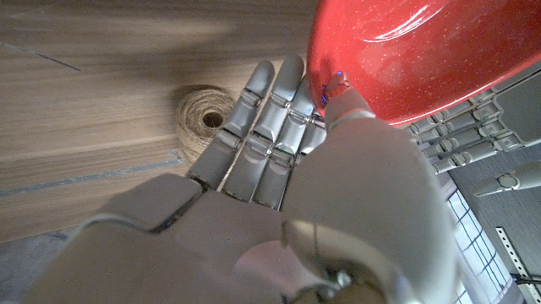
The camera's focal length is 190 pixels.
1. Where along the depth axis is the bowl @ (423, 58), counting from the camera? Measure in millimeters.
139 millimeters
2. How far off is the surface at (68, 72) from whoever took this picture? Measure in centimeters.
14.1 centimeters
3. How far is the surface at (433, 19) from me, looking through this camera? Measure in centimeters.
12.8 centimeters
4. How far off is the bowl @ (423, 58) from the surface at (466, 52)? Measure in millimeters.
24 millimeters
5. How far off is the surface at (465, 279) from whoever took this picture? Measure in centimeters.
64.9 centimeters
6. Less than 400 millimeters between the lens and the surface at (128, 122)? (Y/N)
Y
